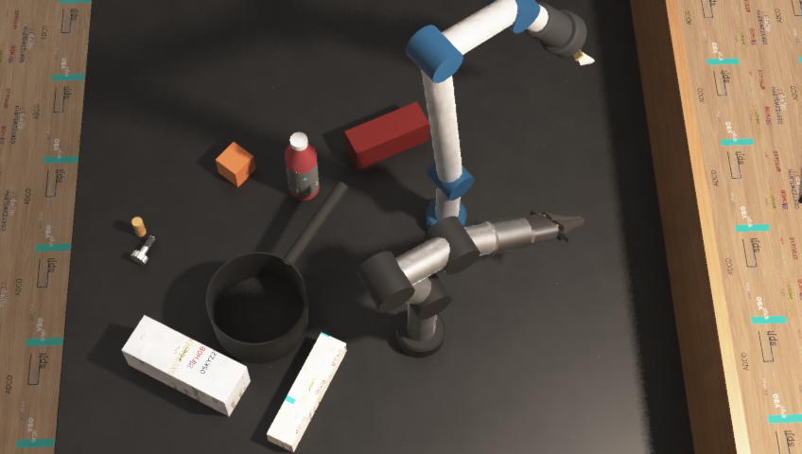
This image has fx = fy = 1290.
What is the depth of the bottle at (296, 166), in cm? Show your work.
Physical size ≈ 5.3 cm
Endpoints: (286, 167), (316, 165)
Apparent size = √((316 - 286)² + (167 - 165)²) = 30 px
Depth = focal length · physical size / apparent size = 1290 · 5.3 / 30 = 227.9 cm
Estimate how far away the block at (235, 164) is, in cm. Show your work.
Physical size ≈ 6.3 cm
Endpoints: (223, 152), (248, 176)
Apparent size = √((248 - 223)² + (176 - 152)²) = 35 px
Depth = focal length · physical size / apparent size = 1290 · 6.3 / 35 = 232.2 cm
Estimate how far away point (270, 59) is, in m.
2.492
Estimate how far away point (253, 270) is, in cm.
225.6
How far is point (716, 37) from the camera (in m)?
3.602
